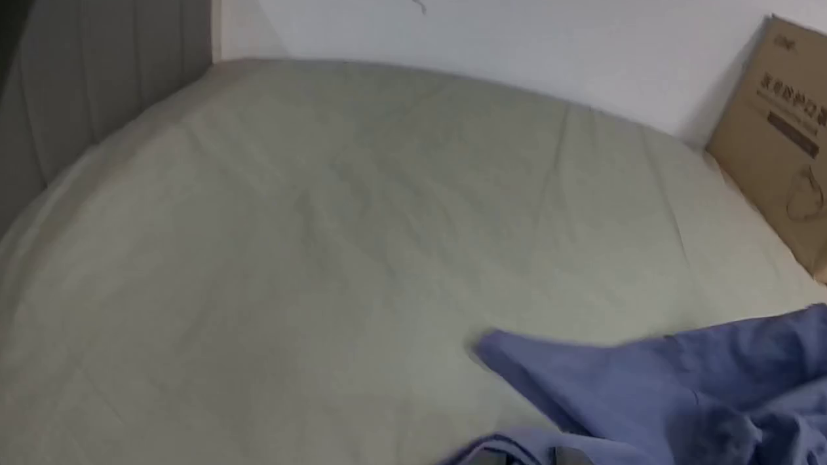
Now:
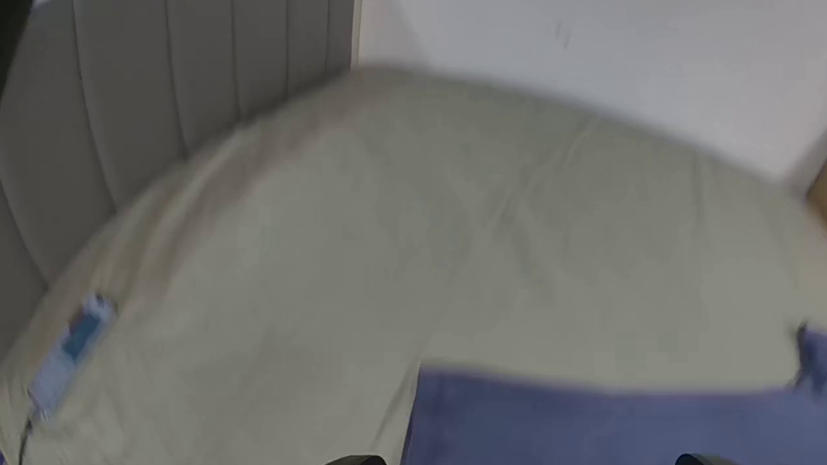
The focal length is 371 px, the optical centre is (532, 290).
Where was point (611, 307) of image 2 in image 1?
[399, 285]
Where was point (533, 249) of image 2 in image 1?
[321, 229]
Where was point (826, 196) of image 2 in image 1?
[724, 146]
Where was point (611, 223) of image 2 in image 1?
[429, 188]
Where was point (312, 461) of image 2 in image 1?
out of view
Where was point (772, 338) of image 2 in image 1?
[632, 302]
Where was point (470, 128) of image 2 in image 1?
[300, 110]
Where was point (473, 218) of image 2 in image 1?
[265, 204]
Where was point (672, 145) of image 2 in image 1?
[541, 103]
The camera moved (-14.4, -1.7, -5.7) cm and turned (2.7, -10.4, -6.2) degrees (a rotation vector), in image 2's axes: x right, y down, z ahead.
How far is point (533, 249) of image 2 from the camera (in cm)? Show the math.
Match in image 1: (321, 229)
Lens distortion: too large to triangulate
Depth by eye ≈ 42.9 cm
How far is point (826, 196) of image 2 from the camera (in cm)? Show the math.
Match in image 1: (724, 146)
Lens distortion: too large to triangulate
Depth by eye ≈ 92.1 cm
